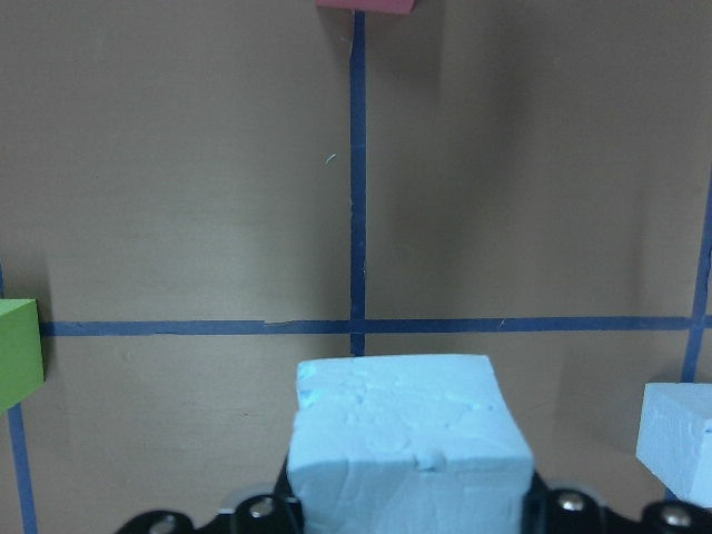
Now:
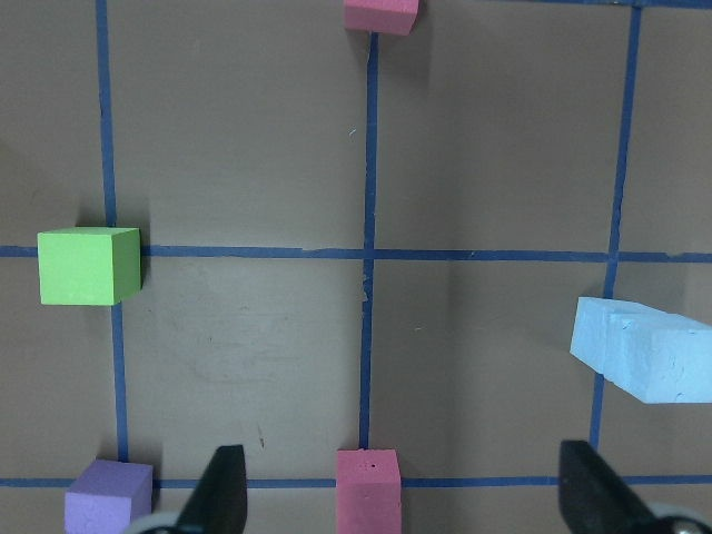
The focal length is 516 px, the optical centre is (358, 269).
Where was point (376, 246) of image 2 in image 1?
[368, 315]
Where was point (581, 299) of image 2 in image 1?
[651, 387]
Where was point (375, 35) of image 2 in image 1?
[360, 17]
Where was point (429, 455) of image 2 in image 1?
out of view
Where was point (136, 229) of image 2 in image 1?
[32, 301]
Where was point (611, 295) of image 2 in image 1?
[692, 376]
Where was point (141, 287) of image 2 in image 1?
[45, 378]
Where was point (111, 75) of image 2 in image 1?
out of view
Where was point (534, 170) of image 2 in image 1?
[590, 207]
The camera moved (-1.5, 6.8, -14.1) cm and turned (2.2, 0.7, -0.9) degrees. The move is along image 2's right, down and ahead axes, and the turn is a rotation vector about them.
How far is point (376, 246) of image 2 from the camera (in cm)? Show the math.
In image 1: (368, 315)
Lens distortion: small
Without the rotation = (368, 315) rotated by (-2.2, -0.7, 0.9) degrees = (361, 335)
Shift in y = 335 - 246 = 89 px
Pixels from centre = 335 - 269 = 66 px
Depth = (focal length · move down - pixels from centre · move ahead) / shift = (516 · 6.8 - 66 · (-14.1)) / 89 = (3508.8 - (-930.6)) / 89 = 4439.4 / 89 = 49.9 cm
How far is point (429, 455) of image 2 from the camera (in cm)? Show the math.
In image 1: out of view, so can't triangulate
Depth ≈ 52.7 cm
